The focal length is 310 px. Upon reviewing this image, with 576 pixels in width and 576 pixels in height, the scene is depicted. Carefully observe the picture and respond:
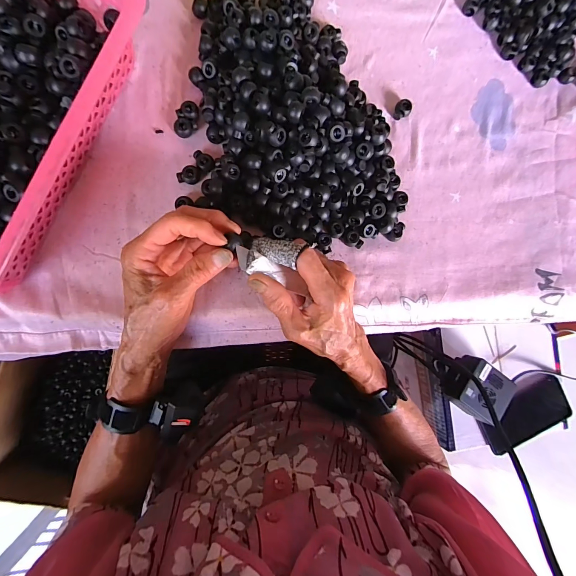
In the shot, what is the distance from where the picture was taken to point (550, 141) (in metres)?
0.378

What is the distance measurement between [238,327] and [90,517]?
21.6 centimetres

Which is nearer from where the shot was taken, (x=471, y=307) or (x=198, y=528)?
(x=198, y=528)

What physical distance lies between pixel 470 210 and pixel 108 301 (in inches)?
15.70

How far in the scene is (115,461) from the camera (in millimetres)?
304

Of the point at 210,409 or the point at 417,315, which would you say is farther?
the point at 210,409

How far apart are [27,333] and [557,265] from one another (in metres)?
0.576

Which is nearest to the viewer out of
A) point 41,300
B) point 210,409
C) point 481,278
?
point 41,300

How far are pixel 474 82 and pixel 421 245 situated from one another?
0.213 m

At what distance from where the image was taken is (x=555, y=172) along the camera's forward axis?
1.233 ft

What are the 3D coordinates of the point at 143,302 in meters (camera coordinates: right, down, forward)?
(-0.111, 0.011, 0.239)

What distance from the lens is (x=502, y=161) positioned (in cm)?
36.7

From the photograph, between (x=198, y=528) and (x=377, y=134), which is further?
(x=377, y=134)

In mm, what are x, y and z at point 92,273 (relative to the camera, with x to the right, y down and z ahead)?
(-185, -14, 294)

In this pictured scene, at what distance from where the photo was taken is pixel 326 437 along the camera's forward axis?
341 mm

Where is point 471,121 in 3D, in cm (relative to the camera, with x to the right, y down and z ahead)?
(21.5, -19.5, 36.5)

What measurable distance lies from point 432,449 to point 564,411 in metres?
0.343

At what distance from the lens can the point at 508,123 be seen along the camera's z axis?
0.371 metres

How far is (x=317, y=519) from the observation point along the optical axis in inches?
10.36

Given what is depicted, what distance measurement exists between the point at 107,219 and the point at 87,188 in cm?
3.5

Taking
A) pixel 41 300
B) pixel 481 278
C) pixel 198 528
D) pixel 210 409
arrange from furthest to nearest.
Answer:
pixel 210 409
pixel 481 278
pixel 41 300
pixel 198 528

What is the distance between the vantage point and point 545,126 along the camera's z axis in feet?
1.237

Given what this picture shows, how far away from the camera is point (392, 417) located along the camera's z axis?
0.353m
